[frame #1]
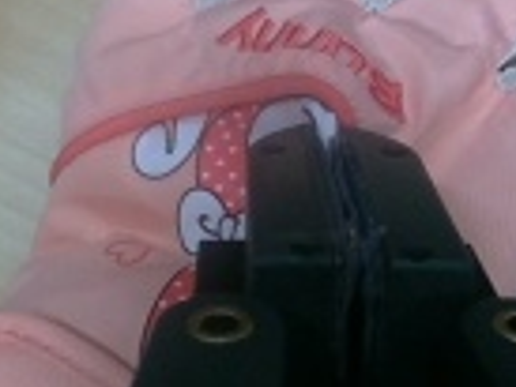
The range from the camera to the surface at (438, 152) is 15 cm.
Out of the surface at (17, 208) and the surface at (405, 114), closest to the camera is the surface at (405, 114).
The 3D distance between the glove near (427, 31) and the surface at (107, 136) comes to 7 cm.
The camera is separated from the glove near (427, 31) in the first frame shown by 16 cm.
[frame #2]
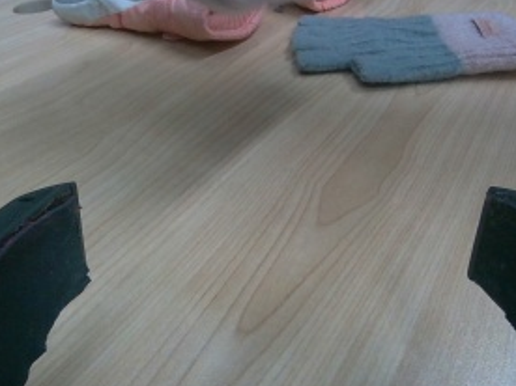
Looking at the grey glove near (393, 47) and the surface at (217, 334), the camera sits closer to the surface at (217, 334).
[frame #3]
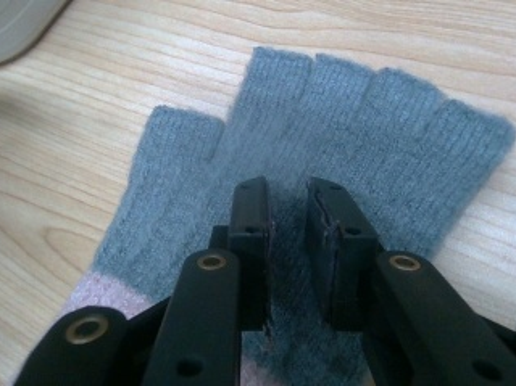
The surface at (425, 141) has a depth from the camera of 10 cm.
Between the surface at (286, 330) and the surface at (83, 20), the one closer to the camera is the surface at (286, 330).
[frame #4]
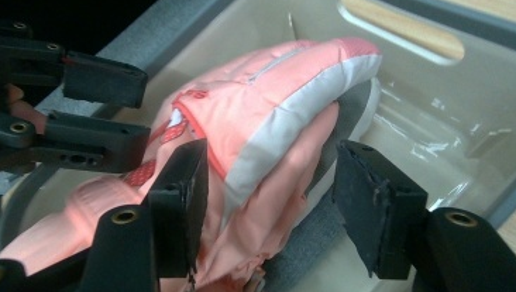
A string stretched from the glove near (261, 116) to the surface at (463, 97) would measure 13 cm.
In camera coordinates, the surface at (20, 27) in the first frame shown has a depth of 28 cm.
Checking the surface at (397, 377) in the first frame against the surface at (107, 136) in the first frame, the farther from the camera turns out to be the surface at (107, 136) in the first frame.
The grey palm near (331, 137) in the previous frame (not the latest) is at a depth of 10 cm.
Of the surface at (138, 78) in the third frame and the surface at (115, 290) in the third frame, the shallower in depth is the surface at (115, 290) in the third frame.
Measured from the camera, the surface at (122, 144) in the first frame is 16 cm away.
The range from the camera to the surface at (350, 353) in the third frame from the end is 13 cm.
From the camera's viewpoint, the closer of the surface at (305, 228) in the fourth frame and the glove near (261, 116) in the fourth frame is the glove near (261, 116) in the fourth frame.
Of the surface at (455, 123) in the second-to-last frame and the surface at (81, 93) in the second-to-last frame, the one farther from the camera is the surface at (81, 93) in the second-to-last frame.
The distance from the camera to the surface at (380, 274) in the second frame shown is 15 cm.
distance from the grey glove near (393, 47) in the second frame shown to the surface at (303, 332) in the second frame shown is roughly 22 cm
